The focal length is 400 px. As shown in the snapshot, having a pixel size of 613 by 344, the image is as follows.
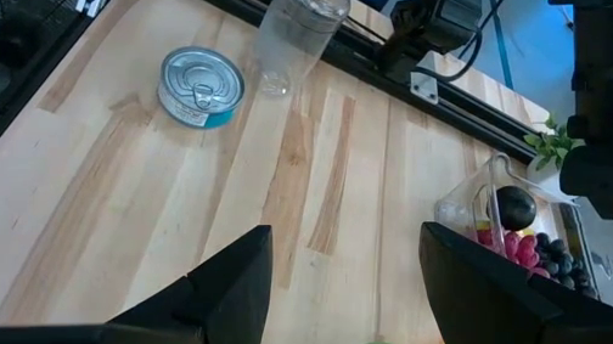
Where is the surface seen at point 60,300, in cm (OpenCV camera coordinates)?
(-18.2, 9.5, 29.4)

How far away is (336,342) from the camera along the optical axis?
1.214ft

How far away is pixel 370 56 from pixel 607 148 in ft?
1.159

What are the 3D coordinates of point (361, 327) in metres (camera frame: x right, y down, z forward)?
(0.055, 0.154, 0.389)

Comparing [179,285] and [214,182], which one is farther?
[214,182]

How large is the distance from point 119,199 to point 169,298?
12.41 inches

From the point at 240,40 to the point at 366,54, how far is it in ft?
0.652

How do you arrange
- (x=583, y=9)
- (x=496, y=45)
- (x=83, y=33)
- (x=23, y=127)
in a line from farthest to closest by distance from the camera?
1. (x=496, y=45)
2. (x=83, y=33)
3. (x=23, y=127)
4. (x=583, y=9)

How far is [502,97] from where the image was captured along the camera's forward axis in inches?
28.57

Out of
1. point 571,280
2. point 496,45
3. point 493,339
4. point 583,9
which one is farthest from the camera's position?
point 496,45

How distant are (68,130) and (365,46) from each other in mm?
411

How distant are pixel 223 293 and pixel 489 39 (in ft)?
10.653

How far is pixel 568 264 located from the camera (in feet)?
1.533

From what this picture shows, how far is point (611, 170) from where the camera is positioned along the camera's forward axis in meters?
0.295

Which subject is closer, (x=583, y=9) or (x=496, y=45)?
(x=583, y=9)

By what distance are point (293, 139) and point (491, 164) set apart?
0.227 metres

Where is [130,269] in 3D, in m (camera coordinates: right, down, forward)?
(-0.143, 0.079, 0.325)

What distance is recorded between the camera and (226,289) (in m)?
0.069

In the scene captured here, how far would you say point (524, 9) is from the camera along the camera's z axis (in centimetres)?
347.1

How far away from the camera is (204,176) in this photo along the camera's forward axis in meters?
0.394

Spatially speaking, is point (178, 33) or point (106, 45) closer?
point (106, 45)

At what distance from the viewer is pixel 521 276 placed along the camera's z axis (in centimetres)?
7.2

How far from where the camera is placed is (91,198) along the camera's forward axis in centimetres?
33.8
